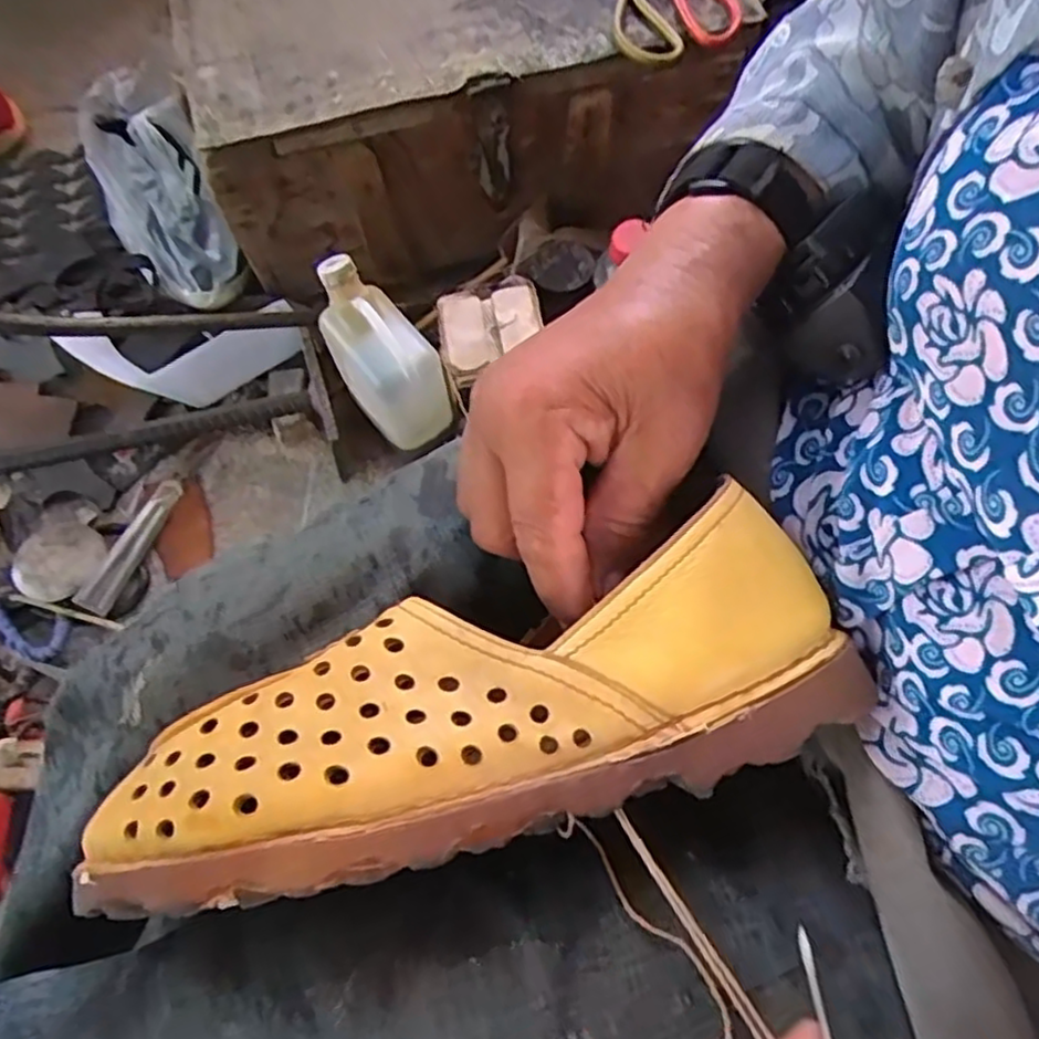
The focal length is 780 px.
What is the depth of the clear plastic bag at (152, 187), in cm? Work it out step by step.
Opposite edges: (109, 71), (205, 311)
Physical span ≈ 27.5 cm
Span in the image = √((205 - 109)² + (311 - 71)²) = 258 px
Depth = focal length × physical span / span in the image = 780 × 27.5 / 258 = 83.1 cm
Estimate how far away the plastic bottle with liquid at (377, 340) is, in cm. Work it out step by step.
Opposite edges: (317, 265), (448, 429)
Physical span ≈ 18.6 cm
Span in the image = √((448 - 317)² + (429 - 265)²) = 210 px
Depth = focal length × physical span / span in the image = 780 × 18.6 / 210 = 69.1 cm
